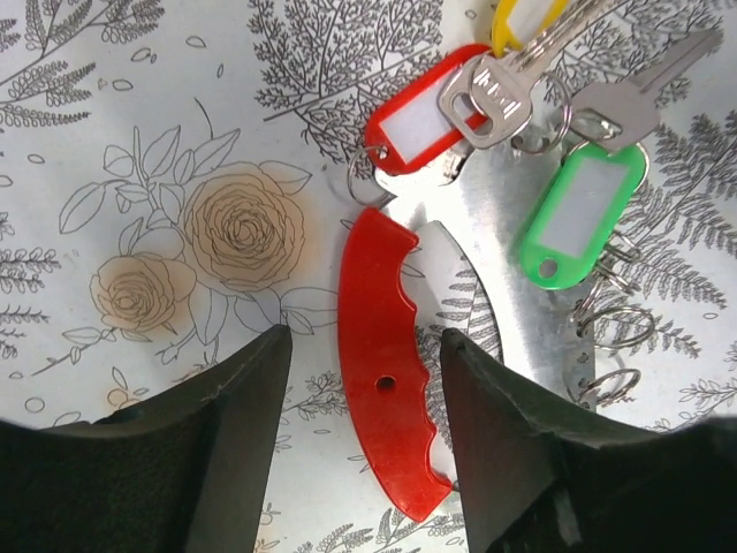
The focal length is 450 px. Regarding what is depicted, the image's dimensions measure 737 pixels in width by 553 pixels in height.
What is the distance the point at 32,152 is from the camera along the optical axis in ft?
0.431

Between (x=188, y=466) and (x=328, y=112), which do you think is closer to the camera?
(x=188, y=466)

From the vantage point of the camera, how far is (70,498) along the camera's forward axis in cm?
4.8

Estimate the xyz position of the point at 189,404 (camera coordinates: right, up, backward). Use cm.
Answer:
(-3.4, -2.3, -8.3)

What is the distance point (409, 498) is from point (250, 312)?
0.300 ft

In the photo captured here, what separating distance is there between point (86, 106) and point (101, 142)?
0.010 metres

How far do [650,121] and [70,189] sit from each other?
0.172m

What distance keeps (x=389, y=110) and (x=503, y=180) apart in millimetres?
42

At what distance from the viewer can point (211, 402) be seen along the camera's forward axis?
85 millimetres

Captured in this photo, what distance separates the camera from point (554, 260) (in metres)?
0.134

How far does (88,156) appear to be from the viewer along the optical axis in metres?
0.133

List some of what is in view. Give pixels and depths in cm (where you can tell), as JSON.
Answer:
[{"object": "red curved plastic grip", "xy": [386, 380], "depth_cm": 15.4}, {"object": "silvery metal keyring plate", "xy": [507, 265]}]

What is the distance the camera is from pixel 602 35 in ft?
0.437

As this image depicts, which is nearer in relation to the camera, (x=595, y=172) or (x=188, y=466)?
(x=188, y=466)

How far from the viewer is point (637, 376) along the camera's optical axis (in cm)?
16.4

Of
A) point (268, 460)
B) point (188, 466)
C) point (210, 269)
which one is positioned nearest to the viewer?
point (188, 466)

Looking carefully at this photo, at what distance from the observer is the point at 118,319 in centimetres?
14.6

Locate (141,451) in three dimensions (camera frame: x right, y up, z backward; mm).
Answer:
(-29, -21, -55)
